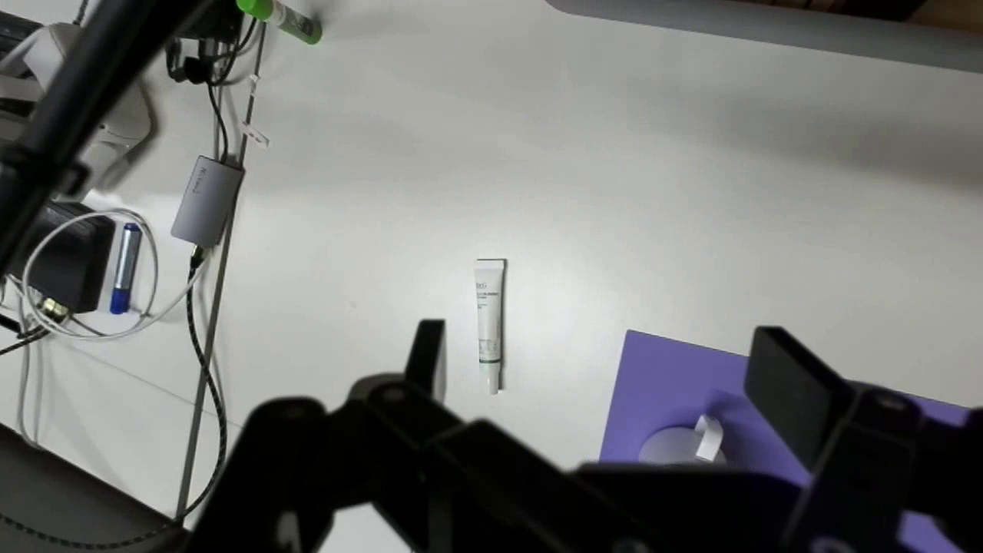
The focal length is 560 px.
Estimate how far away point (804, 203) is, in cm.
50.5
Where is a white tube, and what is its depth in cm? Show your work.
Pixel: (490, 316)
Opposite edges: (490, 259), (490, 393)
Apparent size = 393 - 259 = 134 px
Actual size ≈ 14.3 cm
Distance = focal length * actual size / apparent size = 560 * 14.3 / 134 = 59.8 cm
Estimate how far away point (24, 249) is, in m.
0.80
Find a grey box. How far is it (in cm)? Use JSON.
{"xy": [207, 200], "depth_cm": 68.5}
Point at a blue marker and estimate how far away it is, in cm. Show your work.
Pixel: (126, 269)
Opposite edges: (118, 314), (133, 224)
Apparent size = sqrt((133 - 118)^2 + (314 - 224)^2) = 91 px
Actual size ≈ 12.5 cm
Distance = focal length * actual size / apparent size = 560 * 12.5 / 91 = 76.9 cm
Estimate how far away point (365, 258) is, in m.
0.65
